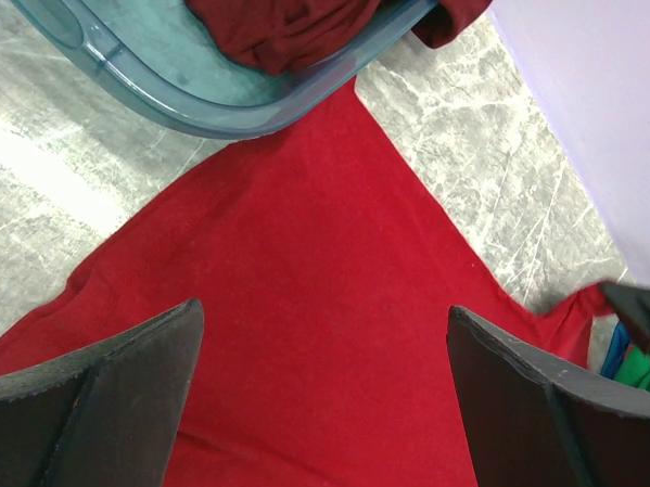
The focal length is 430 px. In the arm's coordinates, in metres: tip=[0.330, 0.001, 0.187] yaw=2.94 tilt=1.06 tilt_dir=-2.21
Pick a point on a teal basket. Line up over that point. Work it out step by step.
Teal basket: pixel (211, 103)
Where the gripper would land: (183, 293)
Error right in the image ~ -0.012 m (measured in the arm's xy plane; from this camera angle, the point appears right of the landing spot)
Error up in the image ~ 0.100 m
Image right, in the arm's axes = (cos(yaw), sin(yaw)) = (cos(2.94), sin(2.94)) = (-0.980, 0.200)
Image up, in the arm's axes = (-sin(yaw), cos(yaw)) = (-0.200, -0.980)
Move = error right * image right + error up * image up = -0.012 * (-0.980, 0.200) + 0.100 * (-0.200, -0.980) = (-0.008, -0.100) m
Target = tip + move = (0.330, 0.001) + (-0.008, -0.100) = (0.322, -0.099) m
Length of the move = sqrt((-0.008)**2 + (-0.100)**2) = 0.100 m
Lined up to begin with (within 0.02 m)? 0.100 >= 0.02, so no
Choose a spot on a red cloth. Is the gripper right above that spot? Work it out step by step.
Red cloth: pixel (319, 282)
Where the gripper would land: (183, 293)
Error right in the image ~ 0.109 m
Error up in the image ~ 0.007 m
Image right, in the arm's axes = (cos(yaw), sin(yaw)) = (cos(2.94), sin(2.94)) = (-0.980, 0.200)
Image up, in the arm's axes = (-sin(yaw), cos(yaw)) = (-0.200, -0.980)
Move = error right * image right + error up * image up = 0.109 * (-0.980, 0.200) + 0.007 * (-0.200, -0.980) = (-0.108, 0.015) m
Target = tip + move = (0.330, 0.001) + (-0.108, 0.015) = (0.222, 0.016) m
Length of the move = sqrt((-0.108)**2 + 0.015**2) = 0.109 m
Lined up (within 0.02 m)? 0.109 >= 0.02, so no
